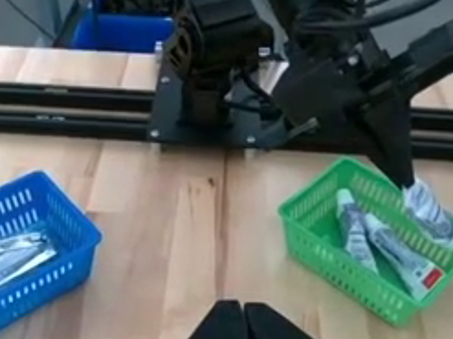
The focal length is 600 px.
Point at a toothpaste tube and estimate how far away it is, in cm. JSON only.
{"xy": [419, 272], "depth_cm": 53.3}
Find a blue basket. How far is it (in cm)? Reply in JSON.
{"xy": [28, 204], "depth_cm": 57.5}
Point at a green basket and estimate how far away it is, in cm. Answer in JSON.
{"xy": [365, 185], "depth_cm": 58.2}
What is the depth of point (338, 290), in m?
0.548
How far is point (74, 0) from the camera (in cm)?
260.5
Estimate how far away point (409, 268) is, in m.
0.538
